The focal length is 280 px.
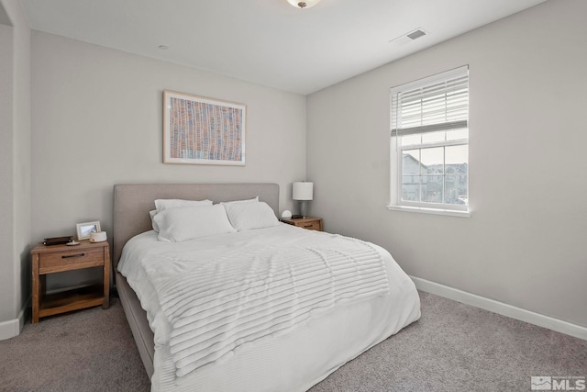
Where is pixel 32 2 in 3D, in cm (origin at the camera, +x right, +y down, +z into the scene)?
(-209, -155, 224)

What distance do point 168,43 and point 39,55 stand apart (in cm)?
116

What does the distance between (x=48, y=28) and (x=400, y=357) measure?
4064 millimetres

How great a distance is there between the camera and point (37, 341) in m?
2.08

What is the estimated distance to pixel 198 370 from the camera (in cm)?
124

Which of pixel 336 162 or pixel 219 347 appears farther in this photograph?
pixel 336 162

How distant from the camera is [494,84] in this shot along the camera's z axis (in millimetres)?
2514

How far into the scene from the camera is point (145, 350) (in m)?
1.55

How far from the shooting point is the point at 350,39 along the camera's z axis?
9.11 feet

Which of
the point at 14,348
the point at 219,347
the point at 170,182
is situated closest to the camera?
the point at 219,347

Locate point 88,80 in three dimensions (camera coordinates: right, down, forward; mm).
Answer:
(-2098, -1183, 2867)

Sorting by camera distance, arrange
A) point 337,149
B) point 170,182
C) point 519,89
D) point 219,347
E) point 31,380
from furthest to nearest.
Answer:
point 337,149
point 170,182
point 519,89
point 31,380
point 219,347

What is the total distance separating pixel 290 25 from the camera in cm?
255

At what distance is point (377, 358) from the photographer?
6.16ft

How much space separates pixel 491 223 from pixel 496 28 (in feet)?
5.72

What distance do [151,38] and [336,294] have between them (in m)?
2.93

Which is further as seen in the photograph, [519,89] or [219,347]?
[519,89]

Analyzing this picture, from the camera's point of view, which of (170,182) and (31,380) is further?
(170,182)

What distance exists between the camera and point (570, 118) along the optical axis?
2129mm

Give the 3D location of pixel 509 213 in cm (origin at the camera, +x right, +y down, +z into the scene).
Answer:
(189, 15, 246)

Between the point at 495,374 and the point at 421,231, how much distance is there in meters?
1.54

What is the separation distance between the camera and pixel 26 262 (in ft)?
8.09

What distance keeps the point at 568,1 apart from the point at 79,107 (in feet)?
14.3
